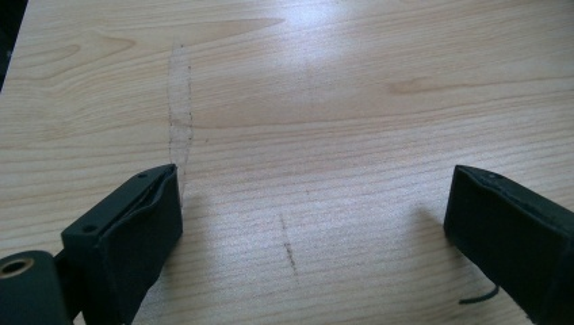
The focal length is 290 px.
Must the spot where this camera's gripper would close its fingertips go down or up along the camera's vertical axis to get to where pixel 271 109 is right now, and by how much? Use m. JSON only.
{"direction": "up", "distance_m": 0.030}

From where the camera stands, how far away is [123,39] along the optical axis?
0.145 meters

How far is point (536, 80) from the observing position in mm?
130

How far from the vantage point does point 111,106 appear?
12.7 cm

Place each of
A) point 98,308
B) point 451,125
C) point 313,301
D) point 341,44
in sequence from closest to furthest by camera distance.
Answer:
point 98,308, point 313,301, point 451,125, point 341,44

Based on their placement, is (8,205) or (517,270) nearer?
(517,270)

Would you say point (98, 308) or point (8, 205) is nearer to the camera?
point (98, 308)

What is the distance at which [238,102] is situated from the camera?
0.415 ft

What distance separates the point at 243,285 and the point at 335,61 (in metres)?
0.103

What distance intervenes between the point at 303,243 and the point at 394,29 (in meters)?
0.115

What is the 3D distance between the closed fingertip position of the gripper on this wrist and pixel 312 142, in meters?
0.016

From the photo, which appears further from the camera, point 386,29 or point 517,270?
point 386,29

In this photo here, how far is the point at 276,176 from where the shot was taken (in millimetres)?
111

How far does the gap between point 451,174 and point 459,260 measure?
0.109ft

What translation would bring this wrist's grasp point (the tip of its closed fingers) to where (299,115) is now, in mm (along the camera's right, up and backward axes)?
(-4, 27, -10)

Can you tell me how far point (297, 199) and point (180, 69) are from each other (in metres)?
0.082

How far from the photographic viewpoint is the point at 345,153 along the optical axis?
4.53 inches

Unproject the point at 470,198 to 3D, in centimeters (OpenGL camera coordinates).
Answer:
(5.0, -1.0, -7.9)

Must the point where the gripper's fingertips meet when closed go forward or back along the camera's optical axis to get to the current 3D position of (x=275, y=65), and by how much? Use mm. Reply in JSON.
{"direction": "forward", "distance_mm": 22}

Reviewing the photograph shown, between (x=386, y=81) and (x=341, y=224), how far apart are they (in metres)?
0.069

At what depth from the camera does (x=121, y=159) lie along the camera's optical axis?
115 mm

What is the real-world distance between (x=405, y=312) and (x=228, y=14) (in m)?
0.154

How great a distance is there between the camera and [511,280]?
69 mm

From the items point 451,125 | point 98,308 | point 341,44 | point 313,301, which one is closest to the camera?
point 98,308

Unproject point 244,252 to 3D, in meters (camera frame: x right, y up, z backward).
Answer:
(-0.014, -0.030, -0.099)

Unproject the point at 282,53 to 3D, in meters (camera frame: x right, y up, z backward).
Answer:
(-0.002, 0.052, -0.139)

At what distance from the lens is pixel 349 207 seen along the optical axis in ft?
0.347
